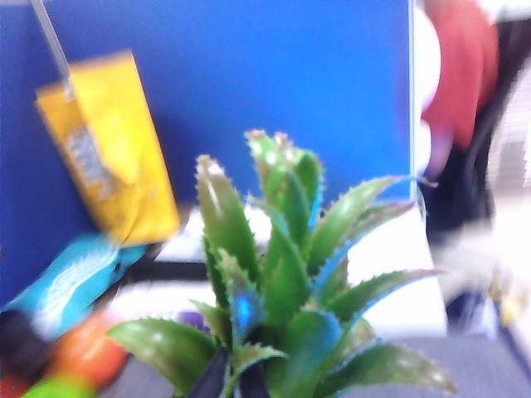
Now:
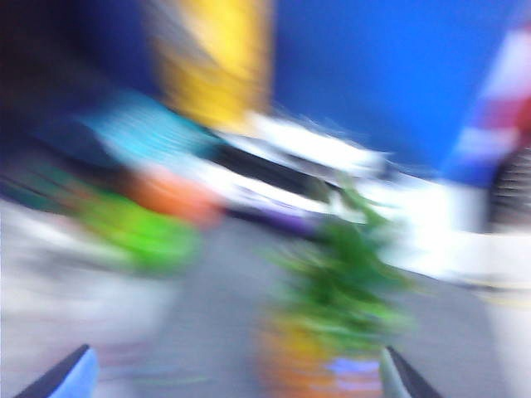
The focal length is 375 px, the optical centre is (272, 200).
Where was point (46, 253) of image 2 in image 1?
out of view
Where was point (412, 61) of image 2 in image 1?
[319, 105]
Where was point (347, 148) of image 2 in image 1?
hidden
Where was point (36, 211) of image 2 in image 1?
out of view
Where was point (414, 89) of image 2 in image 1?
[333, 130]
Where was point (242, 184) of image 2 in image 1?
[179, 301]
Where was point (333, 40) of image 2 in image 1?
[235, 113]
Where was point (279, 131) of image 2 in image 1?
hidden
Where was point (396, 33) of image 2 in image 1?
[291, 86]
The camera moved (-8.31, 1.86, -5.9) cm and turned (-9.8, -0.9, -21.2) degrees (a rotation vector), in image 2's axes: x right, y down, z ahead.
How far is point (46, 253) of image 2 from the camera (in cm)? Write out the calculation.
In image 1: out of view, so can't triangulate
Depth by eye ≈ 42.1 cm
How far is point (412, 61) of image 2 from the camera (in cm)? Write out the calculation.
In image 1: (319, 105)
Lens distortion: small
Corrected for the turn = (319, 105) rotated by (9.8, 0.9, 21.2) degrees = (373, 61)
Disparity in x = 373 − 412 = -39 px
Pixels from centre = 373 − 272 = 101 px
Depth = (focal length × move right − pixels from centre × move ahead) / disparity = (375 × (-8.31) − 101 × (-5.9)) / (-39) = (-3116.25 − (-595.9)) / (-39) = -2520.35 / (-39) = 64.6 cm
